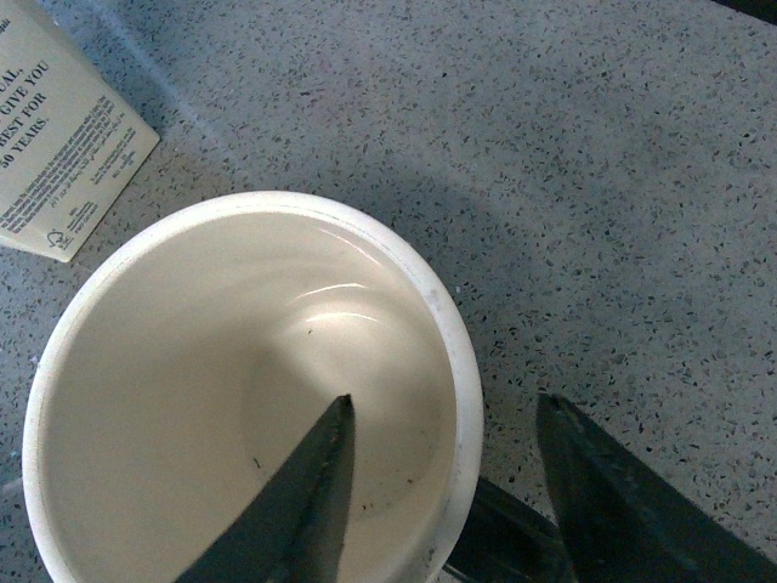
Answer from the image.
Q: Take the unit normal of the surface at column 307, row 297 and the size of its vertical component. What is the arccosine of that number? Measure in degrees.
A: 82
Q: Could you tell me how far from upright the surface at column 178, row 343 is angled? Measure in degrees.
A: 7
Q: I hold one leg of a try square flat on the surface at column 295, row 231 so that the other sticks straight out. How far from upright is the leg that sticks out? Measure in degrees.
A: 86
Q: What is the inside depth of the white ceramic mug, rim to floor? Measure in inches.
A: 3
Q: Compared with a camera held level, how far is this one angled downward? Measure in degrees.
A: 73
